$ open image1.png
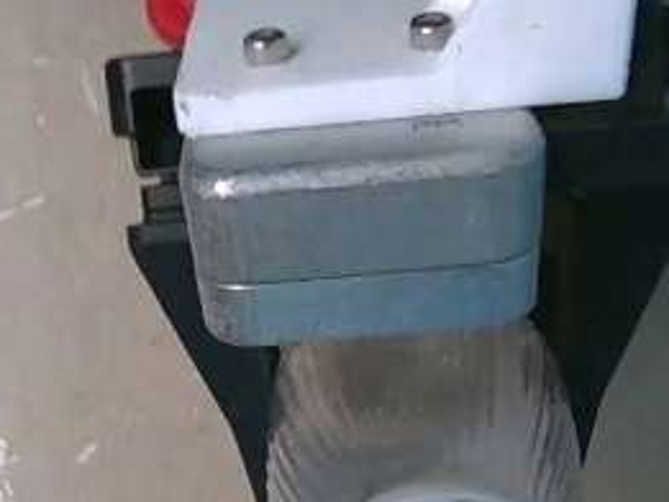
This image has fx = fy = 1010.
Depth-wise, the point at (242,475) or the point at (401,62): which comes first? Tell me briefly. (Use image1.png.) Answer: Pretty sure it's the point at (401,62).
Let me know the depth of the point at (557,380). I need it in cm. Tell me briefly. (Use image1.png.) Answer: Approximately 19 centimeters.
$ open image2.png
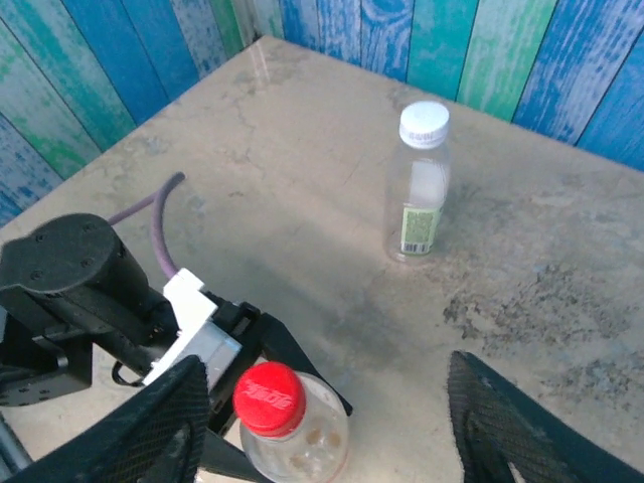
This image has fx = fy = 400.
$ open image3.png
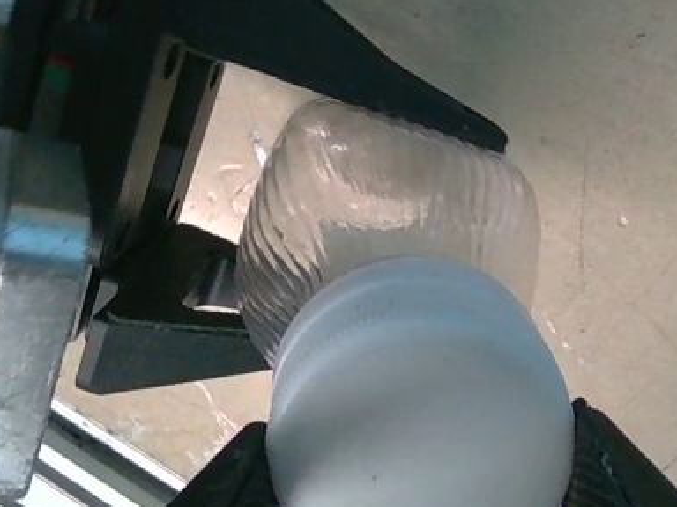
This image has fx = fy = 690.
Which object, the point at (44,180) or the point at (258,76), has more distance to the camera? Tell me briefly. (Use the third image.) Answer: The point at (258,76), it's more distant.
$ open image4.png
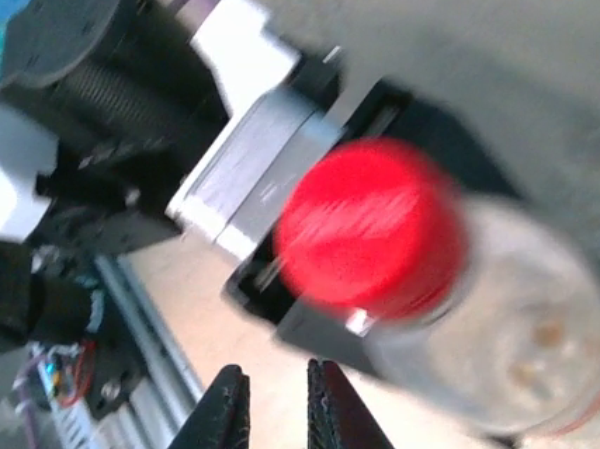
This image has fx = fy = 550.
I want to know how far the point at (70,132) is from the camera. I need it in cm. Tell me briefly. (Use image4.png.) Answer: 22 centimeters from the camera.
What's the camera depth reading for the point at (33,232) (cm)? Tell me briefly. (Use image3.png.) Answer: 8 centimeters.
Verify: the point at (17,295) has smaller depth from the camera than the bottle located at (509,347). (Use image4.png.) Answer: No
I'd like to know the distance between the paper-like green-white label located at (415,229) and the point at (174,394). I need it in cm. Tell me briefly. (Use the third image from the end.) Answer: Around 35 centimeters, point to point.
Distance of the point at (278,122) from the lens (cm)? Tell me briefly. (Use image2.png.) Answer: The camera is 64 centimeters from the point at (278,122).
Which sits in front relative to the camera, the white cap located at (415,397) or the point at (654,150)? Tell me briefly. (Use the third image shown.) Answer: The white cap located at (415,397) is the nearer one.
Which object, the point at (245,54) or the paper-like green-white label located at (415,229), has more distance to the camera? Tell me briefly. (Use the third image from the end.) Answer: My answer is the point at (245,54).
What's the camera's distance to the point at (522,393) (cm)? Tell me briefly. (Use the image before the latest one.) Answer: 9 centimeters from the camera.
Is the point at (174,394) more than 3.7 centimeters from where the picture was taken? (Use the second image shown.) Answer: Yes
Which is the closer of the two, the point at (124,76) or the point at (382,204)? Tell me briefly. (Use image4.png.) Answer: The point at (382,204) is closer.
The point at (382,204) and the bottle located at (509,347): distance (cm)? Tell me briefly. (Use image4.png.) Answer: I'd say 7 centimeters.
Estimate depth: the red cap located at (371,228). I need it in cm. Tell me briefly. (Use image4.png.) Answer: Somewhere near 9 centimeters.
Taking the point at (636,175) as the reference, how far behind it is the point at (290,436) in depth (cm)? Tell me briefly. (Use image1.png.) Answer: Around 5 centimeters deeper.
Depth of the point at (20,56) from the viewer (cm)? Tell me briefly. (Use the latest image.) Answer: The depth is 19 centimeters.
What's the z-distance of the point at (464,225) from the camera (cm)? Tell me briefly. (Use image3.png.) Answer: 14 centimeters from the camera.
